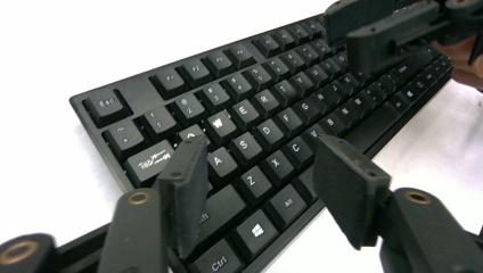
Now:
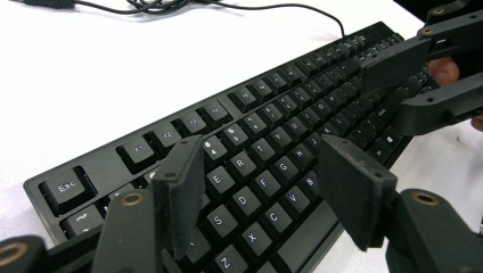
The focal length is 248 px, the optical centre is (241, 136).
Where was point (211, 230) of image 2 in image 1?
[237, 152]
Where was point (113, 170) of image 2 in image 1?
[147, 95]
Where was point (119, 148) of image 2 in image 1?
[151, 77]
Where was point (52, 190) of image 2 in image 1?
[95, 104]
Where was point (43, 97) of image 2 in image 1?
[80, 36]
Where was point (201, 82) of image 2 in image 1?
[224, 33]
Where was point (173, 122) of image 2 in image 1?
[200, 60]
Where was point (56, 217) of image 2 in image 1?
[98, 129]
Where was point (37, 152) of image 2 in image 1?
[76, 82]
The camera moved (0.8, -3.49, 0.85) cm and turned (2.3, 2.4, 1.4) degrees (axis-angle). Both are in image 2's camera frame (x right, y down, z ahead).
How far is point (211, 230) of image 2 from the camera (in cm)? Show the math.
Same point in image 1: (237, 152)
Lens distortion: small
With the camera's turn undone = (237, 152) rotated by (-2.3, -2.4, -1.4) degrees = (227, 162)
Disparity in y = 162 - 230 = -68 px
Pixels from centre = 162 - 136 = 26 px
Depth = (focal length * move down - pixels from centre * move ahead) / disparity = (248 * (-3.49) - 26 * 0.85) / (-68) = (-865.52 - 22.1) / (-68) = -887.62 / (-68) = 13.1 cm
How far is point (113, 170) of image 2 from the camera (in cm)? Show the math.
Same point in image 1: (147, 95)
Lens distortion: small
With the camera's turn undone = (147, 95) rotated by (-2.3, -2.4, -1.4) degrees = (135, 107)
Disparity in y = 107 - 170 = -63 px
Pixels from centre = 107 - 136 = -29 px
Depth = (focal length * move down - pixels from centre * move ahead) / disparity = (248 * (-3.49) - (-29) * 0.85) / (-63) = (-865.52 - (-24.65)) / (-63) = -840.87 / (-63) = 13.3 cm
